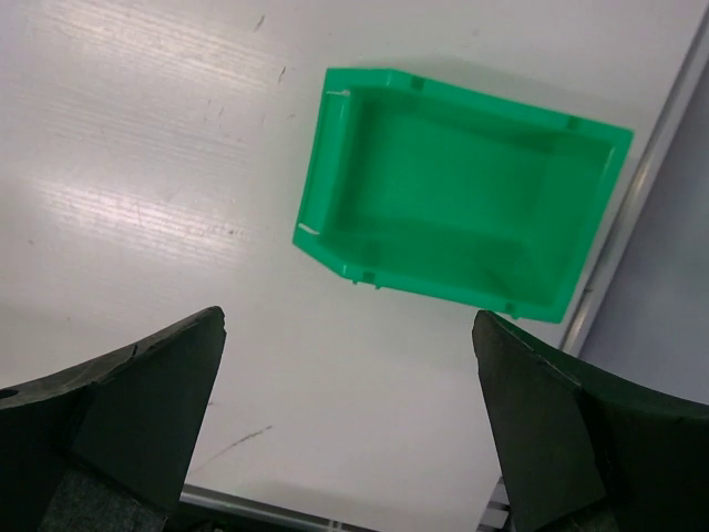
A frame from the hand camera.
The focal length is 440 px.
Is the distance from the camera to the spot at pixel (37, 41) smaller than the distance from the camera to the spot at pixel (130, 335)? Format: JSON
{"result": true}

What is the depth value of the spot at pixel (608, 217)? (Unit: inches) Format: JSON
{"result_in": 12.9}

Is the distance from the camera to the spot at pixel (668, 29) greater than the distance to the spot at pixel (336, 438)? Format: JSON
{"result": false}

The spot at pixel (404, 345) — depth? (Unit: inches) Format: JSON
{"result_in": 14.2}

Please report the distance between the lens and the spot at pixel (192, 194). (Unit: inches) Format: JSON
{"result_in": 13.0}

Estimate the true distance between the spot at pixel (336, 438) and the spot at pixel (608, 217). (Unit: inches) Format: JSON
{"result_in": 11.4}

